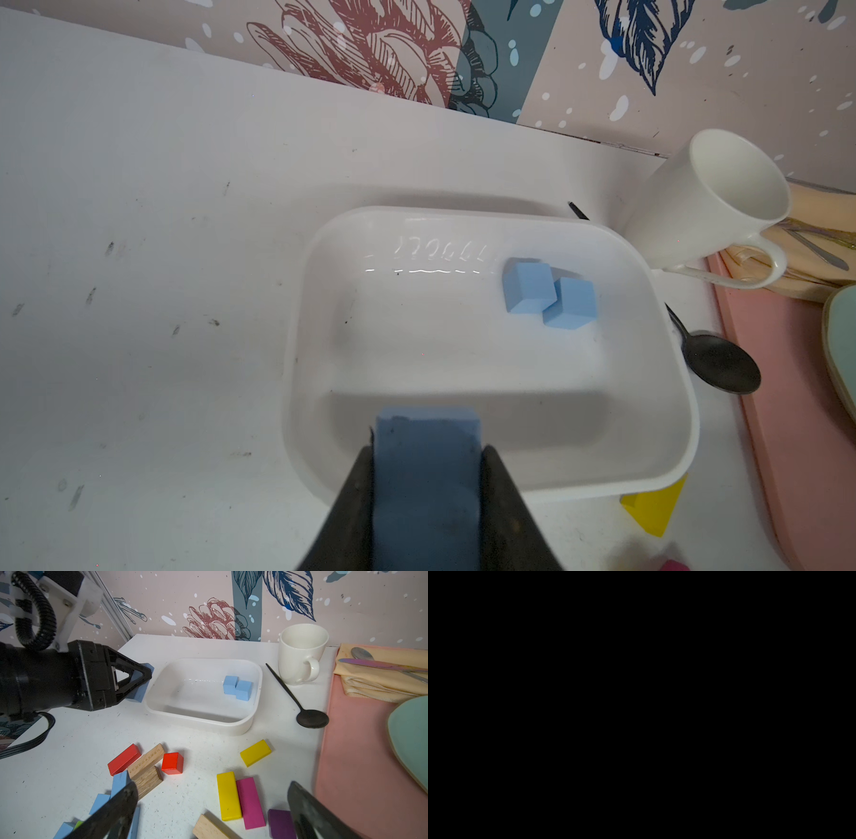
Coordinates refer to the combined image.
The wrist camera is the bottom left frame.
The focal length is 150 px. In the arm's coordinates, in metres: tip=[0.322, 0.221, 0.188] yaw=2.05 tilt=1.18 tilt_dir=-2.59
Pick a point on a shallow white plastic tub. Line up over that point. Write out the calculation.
Shallow white plastic tub: pixel (243, 724)
Spot straight below the gripper: (233, 817)
Offset right in the picture ≈ 0.030 m
Offset up in the picture ≈ 0.118 m
Picture right, in the arm's axes = (cos(yaw), sin(yaw)) = (cos(2.05), sin(2.05)) = (-0.461, 0.887)
Picture up, in the arm's axes = (-sin(yaw), cos(yaw)) = (-0.887, -0.461)
Move = offset right · picture right + offset up · picture up = 0.030 · (-0.461, 0.887) + 0.118 · (-0.887, -0.461) = (-0.118, -0.028) m
Goal = tip + move = (0.322, 0.221) + (-0.118, -0.028) = (0.204, 0.193) m
Length of the move = √((-0.118)² + (-0.028)²) = 0.121 m
Lined up before the move (within 0.02 m)? 0.121 ≥ 0.02, so no
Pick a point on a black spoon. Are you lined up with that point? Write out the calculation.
Black spoon: pixel (312, 718)
Spot straight below the gripper: (233, 817)
Offset right in the picture ≈ 0.156 m
Offset up in the picture ≈ 0.137 m
Picture right, in the arm's axes = (cos(yaw), sin(yaw)) = (cos(2.05), sin(2.05)) = (-0.461, 0.887)
Picture up, in the arm's axes = (-sin(yaw), cos(yaw)) = (-0.887, -0.461)
Move = offset right · picture right + offset up · picture up = 0.156 · (-0.461, 0.887) + 0.137 · (-0.887, -0.461) = (-0.193, 0.075) m
Goal = tip + move = (0.322, 0.221) + (-0.193, 0.075) = (0.129, 0.296) m
Length of the move = √((-0.193)² + 0.075²) = 0.207 m
Lined up (within 0.02 m)? 0.207 ≥ 0.02, so no
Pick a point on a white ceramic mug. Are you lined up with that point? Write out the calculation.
White ceramic mug: pixel (301, 656)
Spot straight below the gripper: (233, 817)
Offset right in the picture ≈ 0.148 m
Offset up in the picture ≈ 0.217 m
Picture right, in the arm's axes = (cos(yaw), sin(yaw)) = (cos(2.05), sin(2.05)) = (-0.461, 0.887)
Picture up, in the arm's axes = (-sin(yaw), cos(yaw)) = (-0.887, -0.461)
Move = offset right · picture right + offset up · picture up = 0.148 · (-0.461, 0.887) + 0.217 · (-0.887, -0.461) = (-0.261, 0.031) m
Goal = tip + move = (0.322, 0.221) + (-0.261, 0.031) = (0.061, 0.252) m
Length of the move = √((-0.261)² + 0.031²) = 0.263 m
Lined up (within 0.02 m)? 0.263 ≥ 0.02, so no
